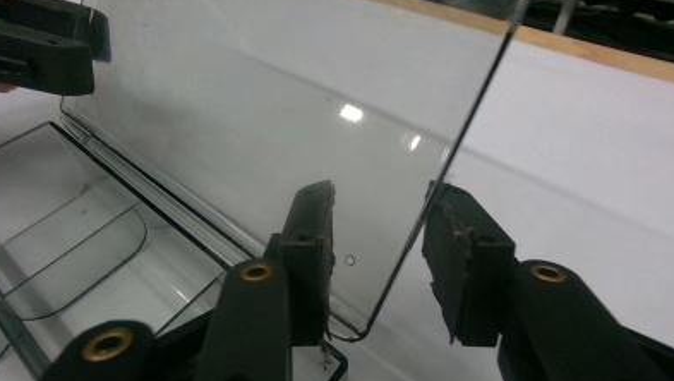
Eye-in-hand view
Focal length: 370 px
Input: Estimate depth: the spot at pixel (x=532, y=169).
(A) 0.21 metres
(B) 0.14 metres
Output: (A)
Input: need distance the spot at pixel (x=12, y=129) to the spot at pixel (x=659, y=14)
(A) 2.25 metres
(B) 4.45 metres
(C) 8.81 metres
(D) 1.14 metres
Output: (A)
Input: Depth estimate for the spot at pixel (x=78, y=285), please.
(A) 0.17 metres
(B) 0.37 metres
(C) 0.04 metres
(D) 0.08 metres
Output: (A)
Input: Which is closer to the camera if you compare the spot at pixel (x=12, y=129) and the spot at pixel (x=659, y=14)?
(A) the spot at pixel (x=12, y=129)
(B) the spot at pixel (x=659, y=14)
Output: (A)
Input: What distance separates the spot at pixel (x=535, y=314) from the camera?
(A) 0.26 metres
(B) 0.13 metres
(C) 0.06 metres
(D) 0.03 metres
Output: (C)
Input: How far does the spot at pixel (x=78, y=285) sit from the spot at pixel (x=631, y=208)?
(A) 0.04 metres
(B) 0.07 metres
(C) 0.27 metres
(D) 0.14 metres
Output: (C)
Input: Please report the distance between the lens and the spot at pixel (x=410, y=371).
(A) 0.03 metres
(B) 0.02 metres
(C) 0.14 metres
(D) 0.07 metres
Output: (C)
